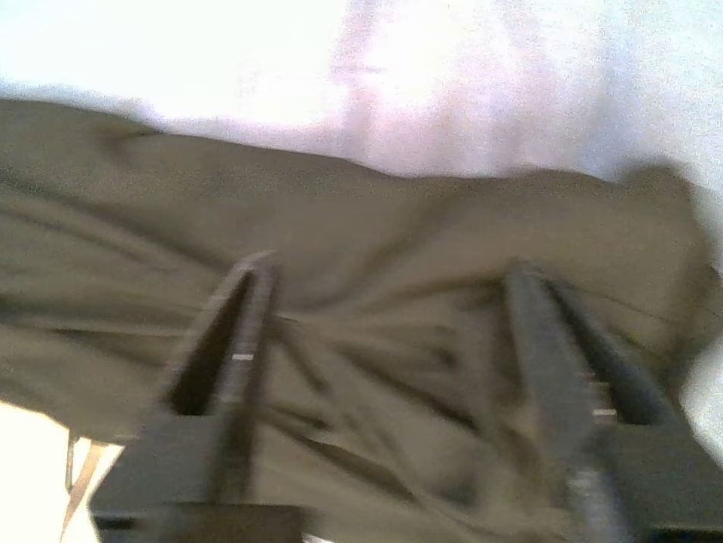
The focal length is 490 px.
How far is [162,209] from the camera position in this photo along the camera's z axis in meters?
0.297

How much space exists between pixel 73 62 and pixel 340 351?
25.0 centimetres

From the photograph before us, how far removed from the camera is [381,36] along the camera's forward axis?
252mm

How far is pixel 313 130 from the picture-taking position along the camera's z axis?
10.72 inches

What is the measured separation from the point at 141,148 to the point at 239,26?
0.313ft

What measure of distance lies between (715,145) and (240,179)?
24.3 centimetres

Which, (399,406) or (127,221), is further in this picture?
(127,221)

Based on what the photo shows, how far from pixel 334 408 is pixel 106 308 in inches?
6.57

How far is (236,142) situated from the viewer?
283 mm

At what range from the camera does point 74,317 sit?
0.314 m

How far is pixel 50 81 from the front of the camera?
307 millimetres

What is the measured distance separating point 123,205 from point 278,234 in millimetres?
112

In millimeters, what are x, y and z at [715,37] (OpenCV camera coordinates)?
(158, -104, 216)

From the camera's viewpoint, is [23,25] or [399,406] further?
[23,25]

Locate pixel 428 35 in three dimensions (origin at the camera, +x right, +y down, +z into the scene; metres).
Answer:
(0.034, -0.120, 0.246)

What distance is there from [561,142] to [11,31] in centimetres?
34.7

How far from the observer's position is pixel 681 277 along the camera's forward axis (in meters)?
0.212

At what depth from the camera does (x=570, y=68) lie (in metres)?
0.235

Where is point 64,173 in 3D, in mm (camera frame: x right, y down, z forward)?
(-195, -64, 312)

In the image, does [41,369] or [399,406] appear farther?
[41,369]

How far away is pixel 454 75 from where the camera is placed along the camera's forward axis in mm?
248
